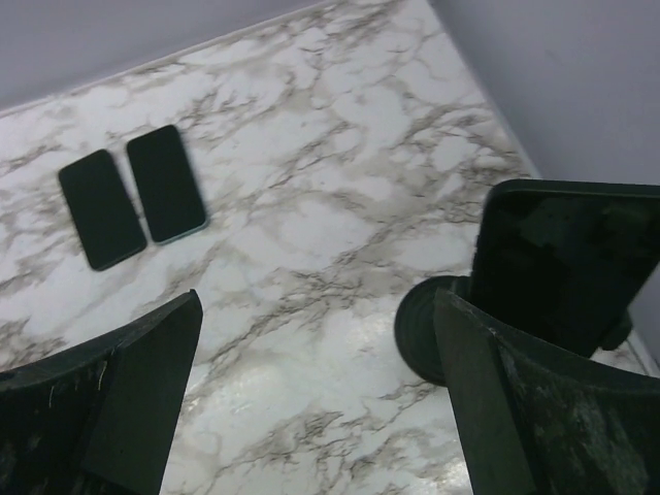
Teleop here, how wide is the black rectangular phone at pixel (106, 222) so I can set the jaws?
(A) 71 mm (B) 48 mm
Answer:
A
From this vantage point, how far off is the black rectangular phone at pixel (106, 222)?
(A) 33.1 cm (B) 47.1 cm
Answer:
B
